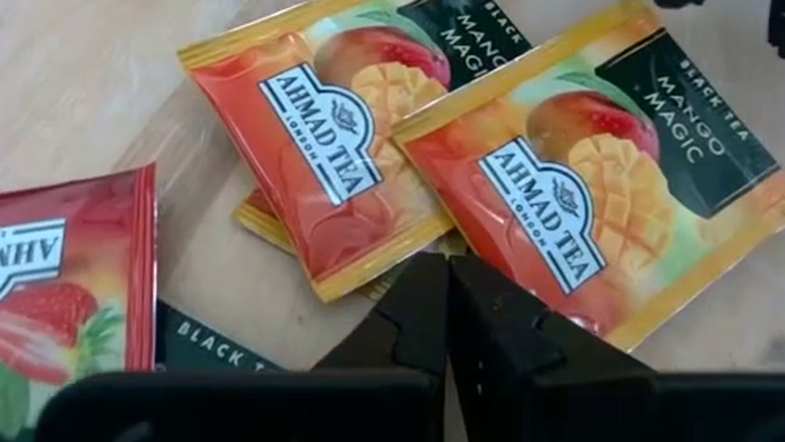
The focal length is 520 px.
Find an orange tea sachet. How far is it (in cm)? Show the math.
Position in the image: (610, 185)
Edges: (514, 62), (695, 294)
Size in the image = sqrt((695 - 514)^2 + (294 - 62)^2) = 294 px
Real size ≈ 6.0 cm
Distance = focal length * real size / size in the image = 520 * 6.0 / 294 = 10.6 cm
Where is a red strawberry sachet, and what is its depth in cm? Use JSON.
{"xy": [29, 267], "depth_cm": 9.1}
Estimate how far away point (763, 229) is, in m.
0.107
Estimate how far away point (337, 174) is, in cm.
10.4
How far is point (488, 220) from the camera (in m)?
0.100
